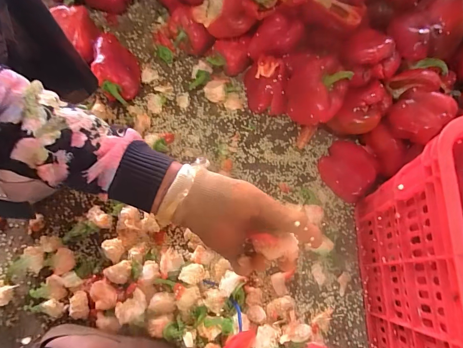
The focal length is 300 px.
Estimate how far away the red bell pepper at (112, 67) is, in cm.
59.4
